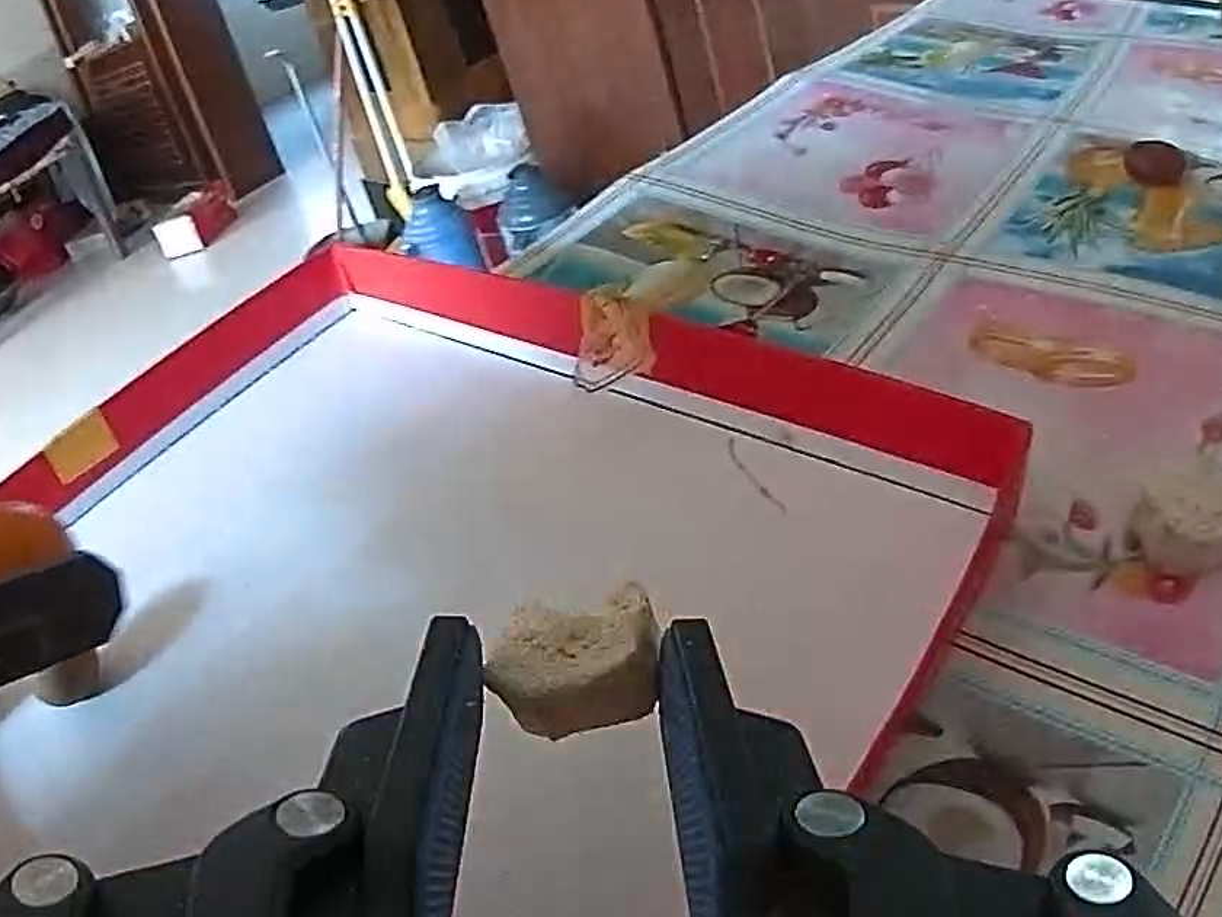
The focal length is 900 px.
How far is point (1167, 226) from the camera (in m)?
0.269
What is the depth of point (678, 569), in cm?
20.3
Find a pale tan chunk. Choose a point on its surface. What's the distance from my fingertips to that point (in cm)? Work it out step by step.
Where the fingertips would meet: at (576, 658), depth: about 12.9 cm
Pale tan chunk: at (575, 670), depth: about 11.7 cm
Forward = object depth - fingertip depth = 11.7 - 12.9 = -1.2 cm
Right of the fingertips: about 0.0 cm
Down from the fingertips: about -0.2 cm
Straight-line distance = sqrt(forward^2 + right^2 + down^2) = sqrt((-1.2)^2 + 0.0^2 + (-0.2)^2) = 1.2 cm
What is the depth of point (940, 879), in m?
0.066
